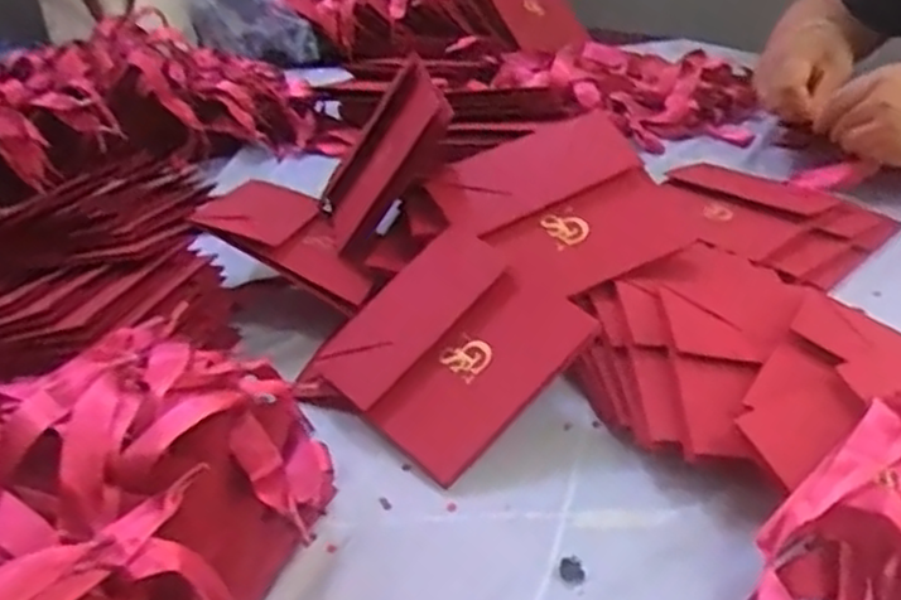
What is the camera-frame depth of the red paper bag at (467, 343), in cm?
58.2
